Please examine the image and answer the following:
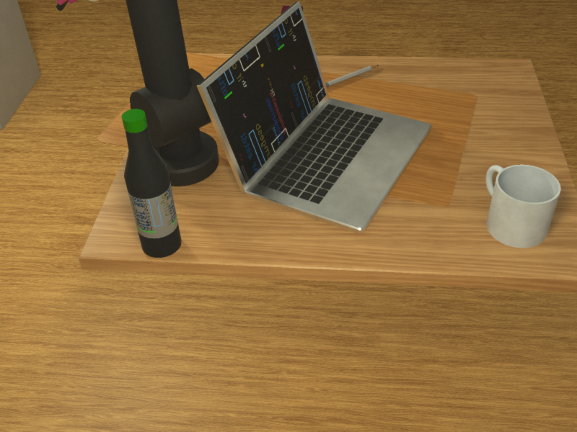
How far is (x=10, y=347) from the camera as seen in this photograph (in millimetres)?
1866

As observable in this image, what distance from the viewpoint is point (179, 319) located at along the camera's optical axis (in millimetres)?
1921

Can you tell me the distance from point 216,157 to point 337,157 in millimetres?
206

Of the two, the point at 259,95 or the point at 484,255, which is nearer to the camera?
the point at 484,255

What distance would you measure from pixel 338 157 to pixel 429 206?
18.0 centimetres

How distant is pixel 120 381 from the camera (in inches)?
69.69

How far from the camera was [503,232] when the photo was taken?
3.234ft

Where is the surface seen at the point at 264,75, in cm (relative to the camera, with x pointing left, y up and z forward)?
(4.0, 23.3, 111.3)

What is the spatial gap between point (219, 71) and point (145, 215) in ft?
0.824

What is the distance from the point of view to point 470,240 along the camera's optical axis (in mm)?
1005

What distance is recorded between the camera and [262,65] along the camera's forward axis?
1.109 m

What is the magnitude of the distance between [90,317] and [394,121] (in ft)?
3.747

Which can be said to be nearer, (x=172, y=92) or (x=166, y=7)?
(x=166, y=7)

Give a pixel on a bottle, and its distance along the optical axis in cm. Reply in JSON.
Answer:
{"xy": [149, 190], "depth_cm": 91.3}

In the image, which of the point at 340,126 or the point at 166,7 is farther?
the point at 340,126

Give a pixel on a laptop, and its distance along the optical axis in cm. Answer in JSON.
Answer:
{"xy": [304, 131], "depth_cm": 120.3}

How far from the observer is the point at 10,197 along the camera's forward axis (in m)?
2.349

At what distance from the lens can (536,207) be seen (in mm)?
936

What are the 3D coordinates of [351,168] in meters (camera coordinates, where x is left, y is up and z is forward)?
(-0.105, 0.080, 1.122)
